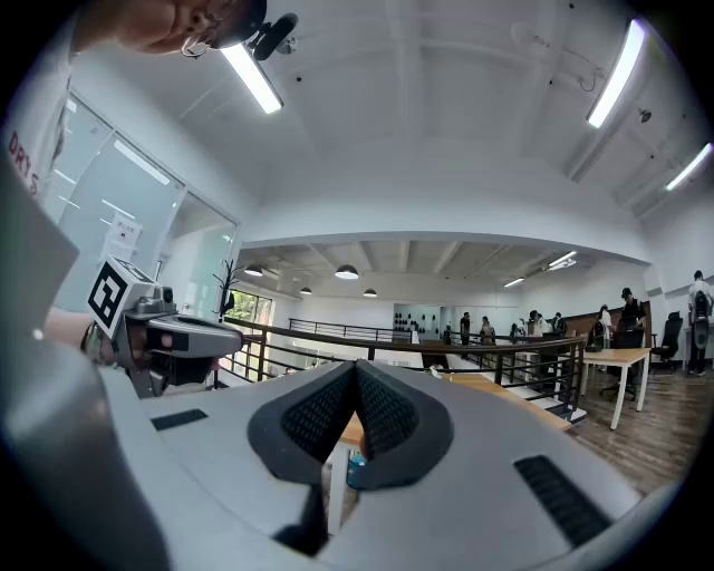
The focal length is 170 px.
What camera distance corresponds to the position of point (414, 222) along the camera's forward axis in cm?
177.8

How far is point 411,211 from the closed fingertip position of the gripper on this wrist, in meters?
2.03

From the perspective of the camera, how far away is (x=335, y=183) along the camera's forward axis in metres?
2.24

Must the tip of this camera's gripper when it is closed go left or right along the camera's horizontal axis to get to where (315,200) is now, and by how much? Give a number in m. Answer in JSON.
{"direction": "left", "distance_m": 0.599}

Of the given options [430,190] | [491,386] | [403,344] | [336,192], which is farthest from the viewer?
[336,192]

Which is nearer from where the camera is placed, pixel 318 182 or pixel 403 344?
pixel 403 344

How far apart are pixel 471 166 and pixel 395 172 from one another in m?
1.08

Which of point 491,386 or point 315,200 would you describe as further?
point 315,200

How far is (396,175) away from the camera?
2.03 meters

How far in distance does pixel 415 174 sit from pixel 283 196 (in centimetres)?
203.2

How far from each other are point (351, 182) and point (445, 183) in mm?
1254

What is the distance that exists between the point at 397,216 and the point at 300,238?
1262mm

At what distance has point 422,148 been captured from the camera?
2.01m

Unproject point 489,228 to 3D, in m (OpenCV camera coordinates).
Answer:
(1.462, -0.592, 1.553)

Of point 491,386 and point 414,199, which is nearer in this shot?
point 491,386

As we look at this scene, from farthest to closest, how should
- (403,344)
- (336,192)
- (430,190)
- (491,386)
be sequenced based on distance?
(336,192) → (430,190) → (403,344) → (491,386)

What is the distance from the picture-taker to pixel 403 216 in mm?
1830

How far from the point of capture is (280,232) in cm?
222.7

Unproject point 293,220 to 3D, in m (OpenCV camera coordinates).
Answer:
(-0.899, -0.865, 2.232)

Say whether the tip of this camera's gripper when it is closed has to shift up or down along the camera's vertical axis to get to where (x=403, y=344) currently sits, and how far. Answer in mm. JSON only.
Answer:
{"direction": "down", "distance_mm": 557}

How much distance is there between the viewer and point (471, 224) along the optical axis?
161.5cm

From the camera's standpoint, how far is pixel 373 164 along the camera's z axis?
2160 mm

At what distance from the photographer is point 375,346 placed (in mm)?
1584

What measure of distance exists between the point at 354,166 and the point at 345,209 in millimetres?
806

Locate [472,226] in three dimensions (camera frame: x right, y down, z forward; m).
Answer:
(1.263, -0.598, 1.603)

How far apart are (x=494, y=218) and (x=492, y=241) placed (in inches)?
10.84

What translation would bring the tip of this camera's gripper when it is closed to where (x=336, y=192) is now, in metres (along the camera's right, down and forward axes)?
(-0.288, -1.295, 2.082)
